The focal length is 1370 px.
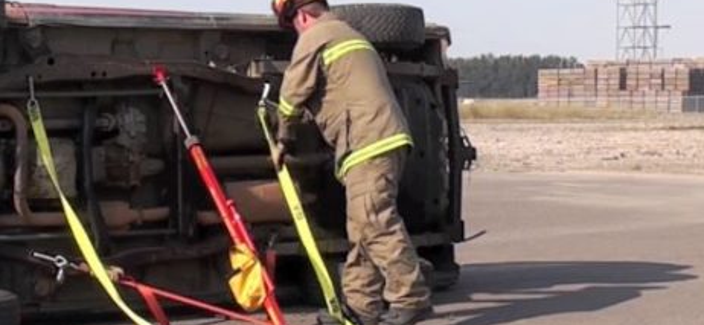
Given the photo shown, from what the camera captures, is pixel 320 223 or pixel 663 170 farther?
pixel 663 170

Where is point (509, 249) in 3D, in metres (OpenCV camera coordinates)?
(1.41, 0.78, 12.28)

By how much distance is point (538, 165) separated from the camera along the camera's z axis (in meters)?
28.3

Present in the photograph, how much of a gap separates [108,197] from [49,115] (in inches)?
23.1

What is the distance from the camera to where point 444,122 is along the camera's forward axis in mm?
8838

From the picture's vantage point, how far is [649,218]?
15328 millimetres

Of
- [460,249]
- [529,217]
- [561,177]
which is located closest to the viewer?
[460,249]

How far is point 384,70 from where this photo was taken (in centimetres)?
762

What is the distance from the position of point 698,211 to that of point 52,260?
10.5m

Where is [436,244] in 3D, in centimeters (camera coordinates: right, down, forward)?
(54, 52, 872)

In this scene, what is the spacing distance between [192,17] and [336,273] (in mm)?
1735

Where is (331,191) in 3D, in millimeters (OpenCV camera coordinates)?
(-126, 177, 8368)

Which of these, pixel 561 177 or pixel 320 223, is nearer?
pixel 320 223

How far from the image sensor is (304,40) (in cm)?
736

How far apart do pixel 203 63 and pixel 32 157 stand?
1.21 m

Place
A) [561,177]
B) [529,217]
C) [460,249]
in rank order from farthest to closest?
[561,177], [529,217], [460,249]

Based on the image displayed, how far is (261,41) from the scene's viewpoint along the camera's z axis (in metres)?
8.37

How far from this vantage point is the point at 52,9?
306 inches

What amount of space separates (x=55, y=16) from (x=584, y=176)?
17.5 metres

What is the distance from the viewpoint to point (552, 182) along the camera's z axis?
72.8 feet

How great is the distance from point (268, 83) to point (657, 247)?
5.32 meters

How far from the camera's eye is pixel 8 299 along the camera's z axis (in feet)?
22.8
